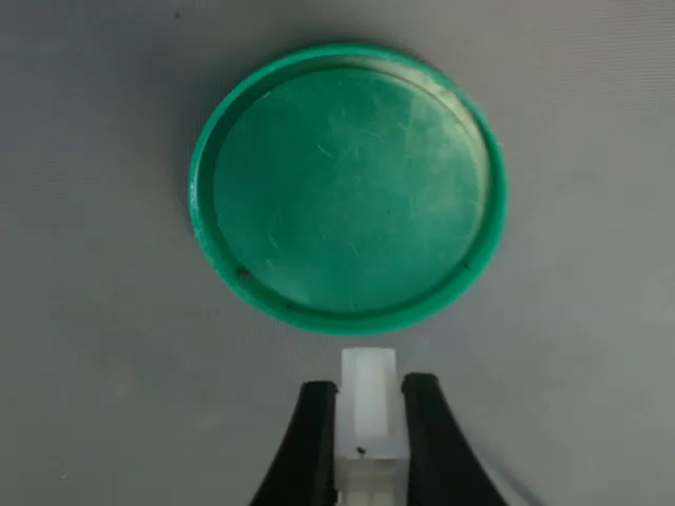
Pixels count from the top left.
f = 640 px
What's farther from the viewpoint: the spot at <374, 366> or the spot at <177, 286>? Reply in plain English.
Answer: My answer is the spot at <177, 286>.
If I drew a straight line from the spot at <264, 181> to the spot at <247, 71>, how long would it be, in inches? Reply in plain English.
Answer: Somewhere around 1.2 inches.
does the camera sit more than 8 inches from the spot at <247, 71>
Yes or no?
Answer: no
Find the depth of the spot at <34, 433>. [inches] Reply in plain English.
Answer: Looks like 9.0 inches.
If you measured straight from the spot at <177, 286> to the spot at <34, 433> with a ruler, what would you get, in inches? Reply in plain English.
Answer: The distance is about 3.3 inches.
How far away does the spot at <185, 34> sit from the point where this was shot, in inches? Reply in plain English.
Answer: Somewhere near 6.3 inches.
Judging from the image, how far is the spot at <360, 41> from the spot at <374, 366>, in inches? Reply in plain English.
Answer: The distance is about 3.4 inches.
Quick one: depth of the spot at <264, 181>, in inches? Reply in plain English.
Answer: Close to 7.0 inches.
